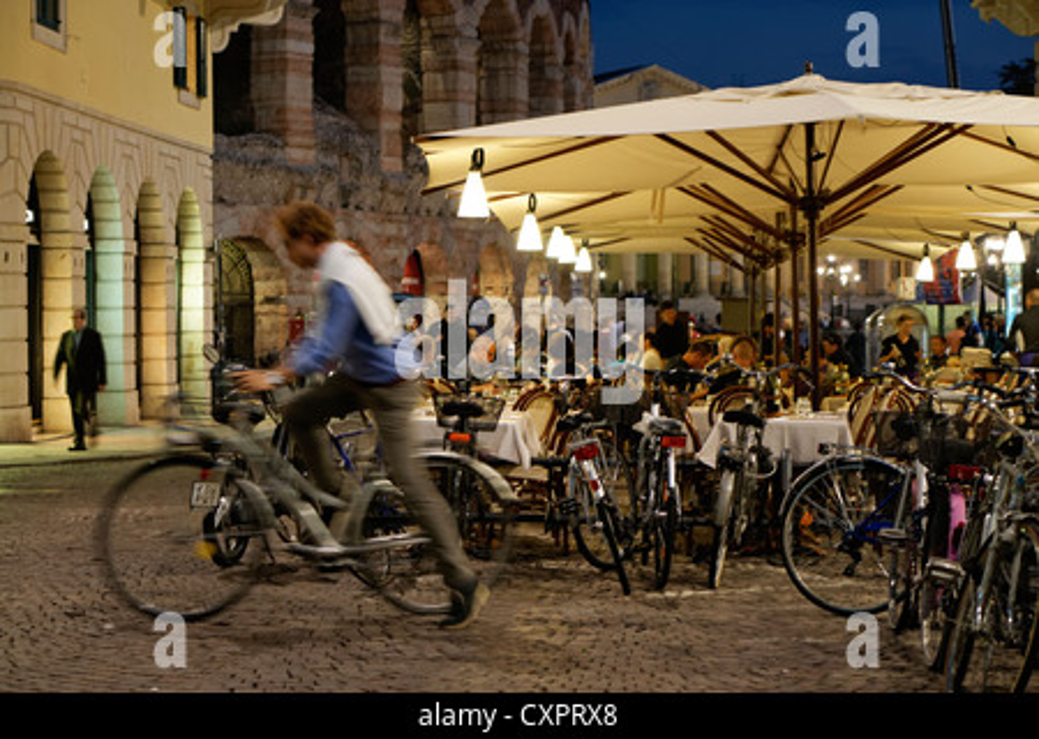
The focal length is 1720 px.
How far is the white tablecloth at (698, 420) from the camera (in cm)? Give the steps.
Edge pixels: (696, 403), (700, 444)
Real size ≈ 27.4 cm
Apparent size = √((700 - 696)² + (444 - 403)²) = 41 px
Distance from the camera = focal length × real size / apparent size = 1720 × 27.4 / 41 = 1149.5 cm
